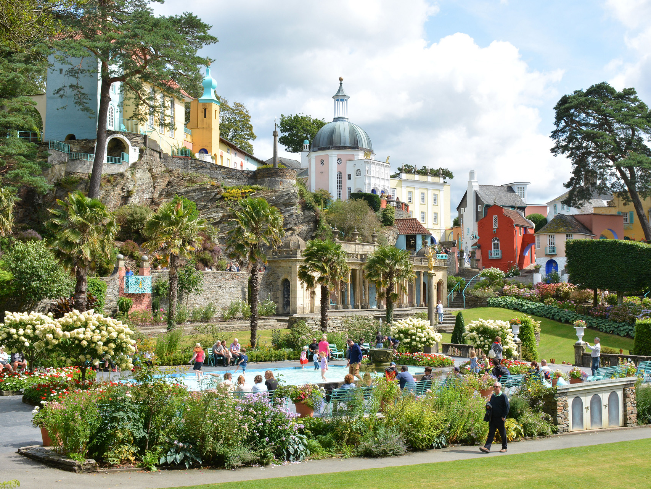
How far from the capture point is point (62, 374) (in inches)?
592

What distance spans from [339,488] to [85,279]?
18.4 metres

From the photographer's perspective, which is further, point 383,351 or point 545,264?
point 545,264

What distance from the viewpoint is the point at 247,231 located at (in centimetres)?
2874

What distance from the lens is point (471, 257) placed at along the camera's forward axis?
60452 mm

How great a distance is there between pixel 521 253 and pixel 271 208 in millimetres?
36337

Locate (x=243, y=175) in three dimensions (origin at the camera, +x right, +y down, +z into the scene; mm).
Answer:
(-7371, -6194, 52291)

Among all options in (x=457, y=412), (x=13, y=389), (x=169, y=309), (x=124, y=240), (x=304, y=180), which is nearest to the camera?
(x=457, y=412)

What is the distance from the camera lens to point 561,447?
1302 centimetres

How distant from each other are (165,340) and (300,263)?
52.5ft

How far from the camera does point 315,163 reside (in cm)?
7026

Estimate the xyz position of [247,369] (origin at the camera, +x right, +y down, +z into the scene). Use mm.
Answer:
(-3181, 5107, 23891)

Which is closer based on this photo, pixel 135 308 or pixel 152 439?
pixel 152 439

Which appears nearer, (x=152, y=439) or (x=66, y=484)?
(x=66, y=484)

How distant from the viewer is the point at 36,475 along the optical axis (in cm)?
933

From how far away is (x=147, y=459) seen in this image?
10.4 meters

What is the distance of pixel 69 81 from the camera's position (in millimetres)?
44750

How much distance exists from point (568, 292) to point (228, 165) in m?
38.1

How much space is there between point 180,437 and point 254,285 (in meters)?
17.8

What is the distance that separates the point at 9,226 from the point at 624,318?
34.3 meters

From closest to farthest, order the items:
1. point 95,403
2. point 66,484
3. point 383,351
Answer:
point 66,484, point 95,403, point 383,351

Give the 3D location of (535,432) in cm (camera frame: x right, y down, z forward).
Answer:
(515, 461, 1426)

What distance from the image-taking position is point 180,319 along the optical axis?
3339 centimetres
